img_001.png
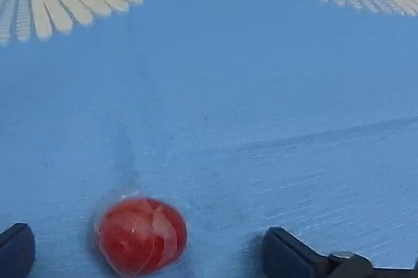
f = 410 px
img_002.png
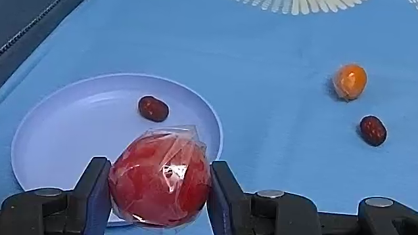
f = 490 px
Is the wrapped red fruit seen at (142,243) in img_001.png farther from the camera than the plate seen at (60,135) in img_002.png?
no
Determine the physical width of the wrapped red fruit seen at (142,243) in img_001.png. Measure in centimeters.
3.1 cm
